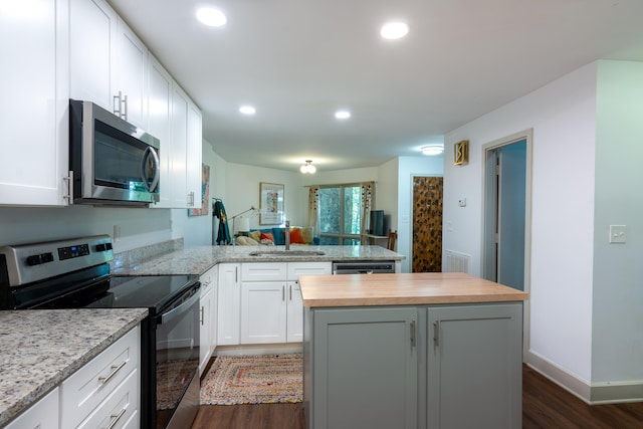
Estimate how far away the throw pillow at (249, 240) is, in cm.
572.3
